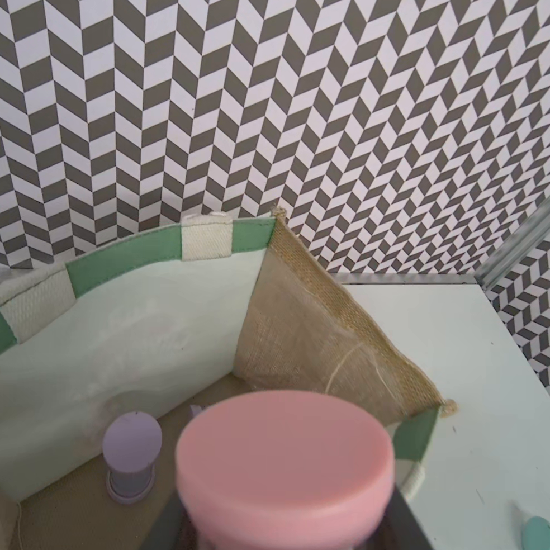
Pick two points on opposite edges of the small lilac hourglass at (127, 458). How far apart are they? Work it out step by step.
Actual size ≈ 3.9 cm
Endpoints: (104, 458), (156, 458)
Apparent size = 156 - 104 = 52 px
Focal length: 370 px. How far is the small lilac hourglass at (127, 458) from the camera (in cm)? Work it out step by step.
Distance from the camera = focal length × actual size / apparent size = 370 × 3.9 / 52 = 27.8 cm
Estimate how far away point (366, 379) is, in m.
0.280
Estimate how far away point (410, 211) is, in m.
0.574
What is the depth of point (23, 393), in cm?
24.5
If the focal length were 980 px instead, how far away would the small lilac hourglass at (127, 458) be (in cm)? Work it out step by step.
Distance from the camera = focal length × actual size / apparent size = 980 × 3.9 / 52 = 73.5 cm
